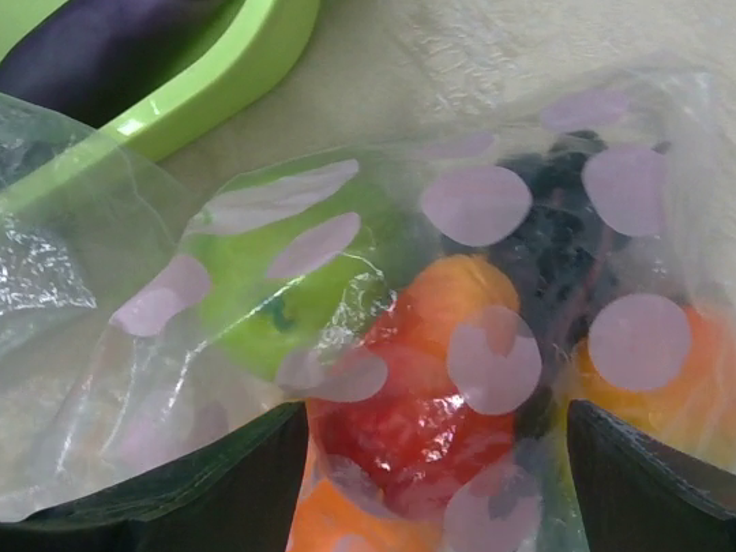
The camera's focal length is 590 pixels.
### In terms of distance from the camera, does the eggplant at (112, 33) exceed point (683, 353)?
yes

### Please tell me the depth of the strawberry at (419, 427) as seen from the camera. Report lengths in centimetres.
13.3

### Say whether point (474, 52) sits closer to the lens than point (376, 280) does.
no

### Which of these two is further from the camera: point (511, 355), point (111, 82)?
point (111, 82)

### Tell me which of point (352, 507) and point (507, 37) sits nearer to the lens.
point (352, 507)

